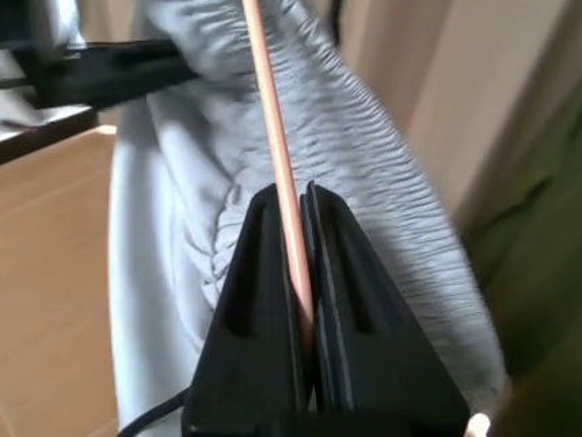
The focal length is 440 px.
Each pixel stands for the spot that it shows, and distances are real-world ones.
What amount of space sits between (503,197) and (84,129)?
5.562 ft

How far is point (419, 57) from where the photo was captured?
0.74 metres

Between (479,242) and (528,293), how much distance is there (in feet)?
0.51

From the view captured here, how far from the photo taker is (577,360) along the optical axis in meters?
0.51

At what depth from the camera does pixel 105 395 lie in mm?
1071

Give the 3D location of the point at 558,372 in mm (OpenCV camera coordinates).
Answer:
(317, 183, 541)

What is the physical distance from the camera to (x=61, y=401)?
1053 mm

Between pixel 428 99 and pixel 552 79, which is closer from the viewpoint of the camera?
pixel 552 79

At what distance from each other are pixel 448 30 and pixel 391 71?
0.403 feet

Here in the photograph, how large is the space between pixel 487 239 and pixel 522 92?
26.3cm

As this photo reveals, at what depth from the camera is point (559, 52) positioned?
553 millimetres

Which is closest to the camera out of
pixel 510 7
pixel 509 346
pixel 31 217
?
pixel 510 7

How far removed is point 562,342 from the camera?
0.54 m

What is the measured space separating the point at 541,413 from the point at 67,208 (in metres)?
1.48

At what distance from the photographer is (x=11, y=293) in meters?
1.25

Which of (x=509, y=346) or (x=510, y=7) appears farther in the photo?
(x=509, y=346)

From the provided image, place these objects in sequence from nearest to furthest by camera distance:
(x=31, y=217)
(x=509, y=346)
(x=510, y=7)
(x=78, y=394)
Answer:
(x=510, y=7), (x=509, y=346), (x=78, y=394), (x=31, y=217)

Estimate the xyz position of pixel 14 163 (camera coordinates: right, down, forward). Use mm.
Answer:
(-1078, -214, 1642)

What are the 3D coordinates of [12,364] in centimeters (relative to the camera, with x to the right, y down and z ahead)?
(-73.0, 38.3, 110.3)

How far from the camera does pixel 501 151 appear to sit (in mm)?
648

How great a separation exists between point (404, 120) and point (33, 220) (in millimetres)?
1275

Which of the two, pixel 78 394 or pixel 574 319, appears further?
pixel 78 394

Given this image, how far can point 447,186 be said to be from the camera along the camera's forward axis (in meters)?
0.71
